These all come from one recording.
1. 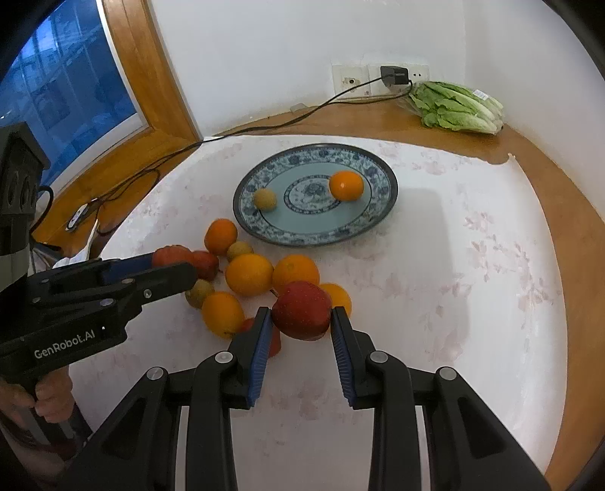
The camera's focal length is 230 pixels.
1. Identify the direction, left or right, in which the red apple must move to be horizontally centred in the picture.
Right
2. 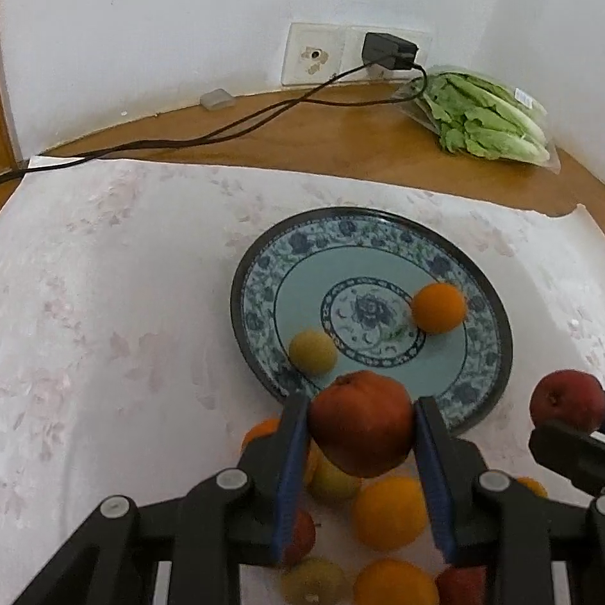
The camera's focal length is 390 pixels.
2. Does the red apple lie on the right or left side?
Right
